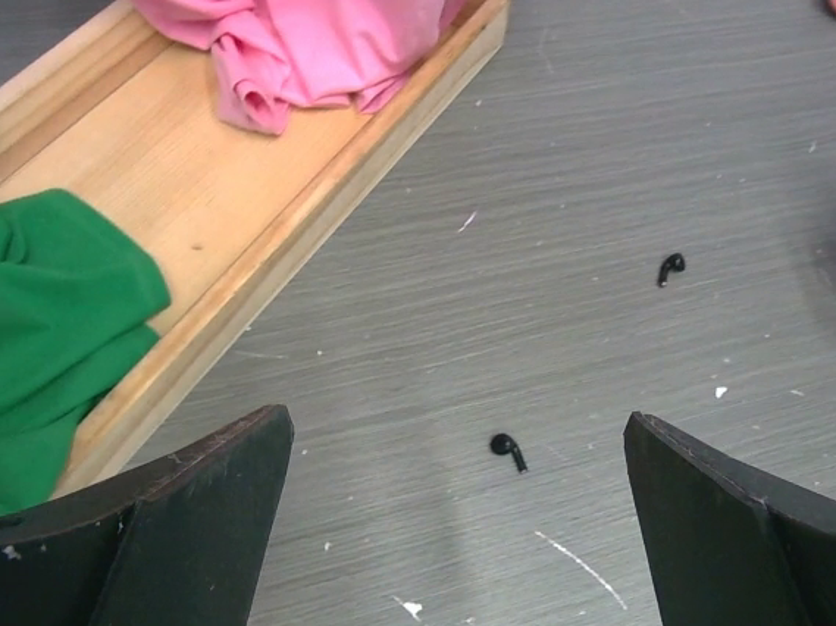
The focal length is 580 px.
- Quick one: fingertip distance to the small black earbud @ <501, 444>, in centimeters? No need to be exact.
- 27 centimeters
